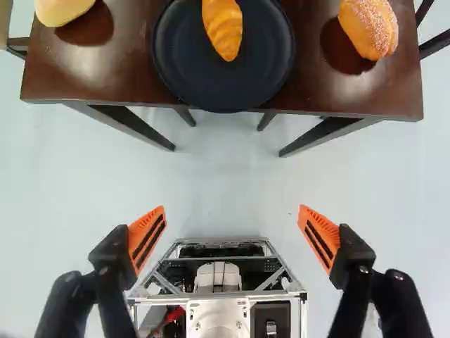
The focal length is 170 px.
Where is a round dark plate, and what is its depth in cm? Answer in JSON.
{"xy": [271, 67], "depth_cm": 31.5}
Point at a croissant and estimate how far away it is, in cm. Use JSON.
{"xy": [223, 29], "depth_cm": 27.5}
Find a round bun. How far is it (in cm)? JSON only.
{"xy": [62, 9], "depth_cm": 26.9}
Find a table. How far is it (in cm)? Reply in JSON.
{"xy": [92, 78], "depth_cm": 30.6}
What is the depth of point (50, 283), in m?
0.976
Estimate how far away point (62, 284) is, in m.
0.096
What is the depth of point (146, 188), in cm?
100.4
